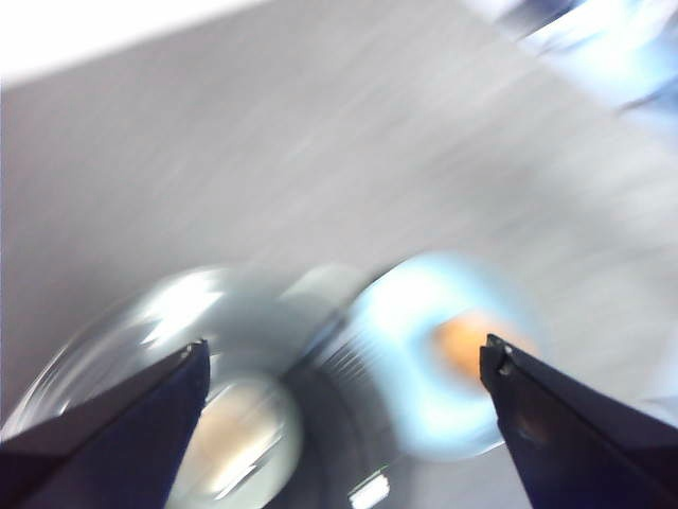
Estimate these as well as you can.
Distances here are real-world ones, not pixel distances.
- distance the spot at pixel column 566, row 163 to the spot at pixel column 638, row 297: 21 cm
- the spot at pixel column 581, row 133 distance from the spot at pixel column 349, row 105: 36 cm
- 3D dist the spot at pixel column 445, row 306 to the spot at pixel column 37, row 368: 38 cm
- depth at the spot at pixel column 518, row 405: 9 cm
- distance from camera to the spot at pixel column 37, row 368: 39 cm
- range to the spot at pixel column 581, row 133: 73 cm
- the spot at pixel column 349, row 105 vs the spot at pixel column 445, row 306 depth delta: 13 cm
